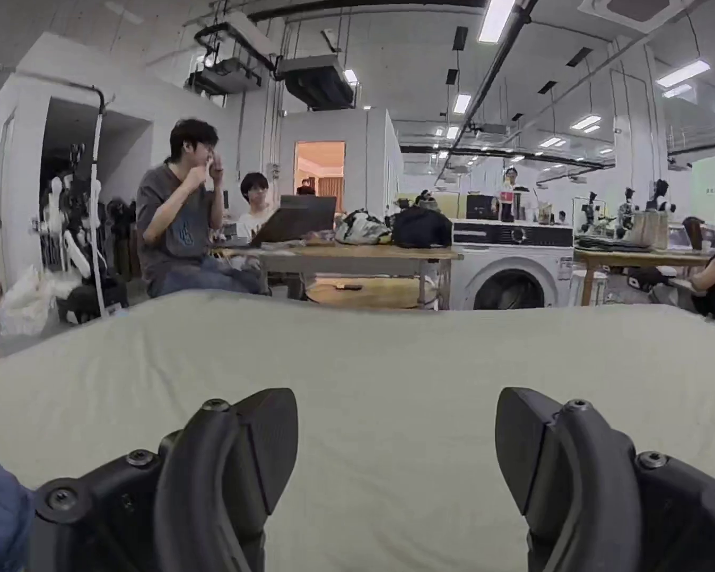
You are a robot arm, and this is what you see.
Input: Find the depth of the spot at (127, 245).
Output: Approx. 137.5 in
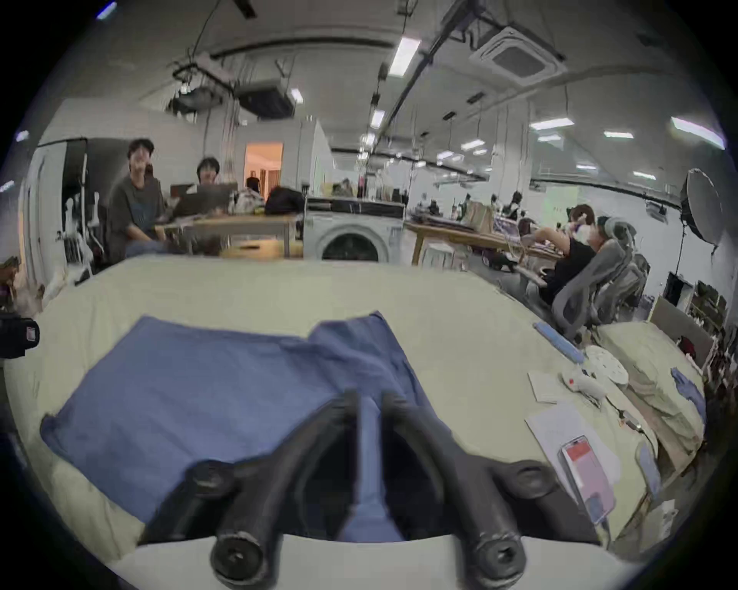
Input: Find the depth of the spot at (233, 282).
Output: Approx. 25.1 in
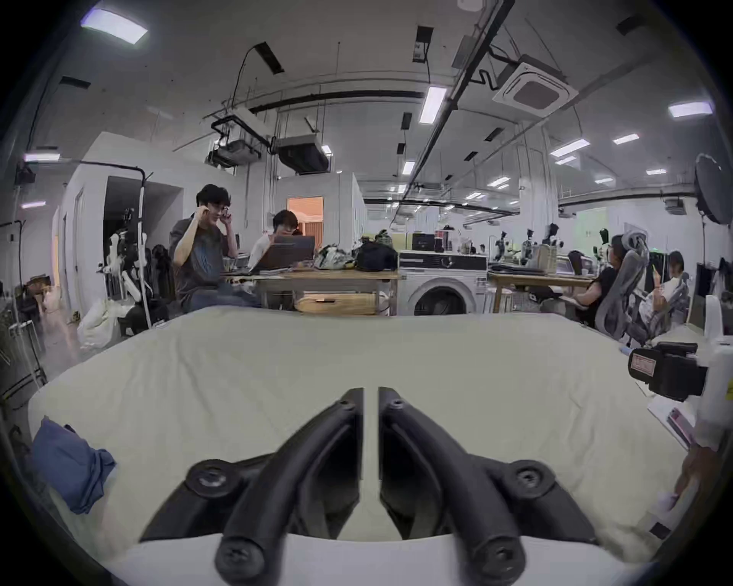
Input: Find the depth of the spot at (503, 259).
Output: Approx. 216.4 in
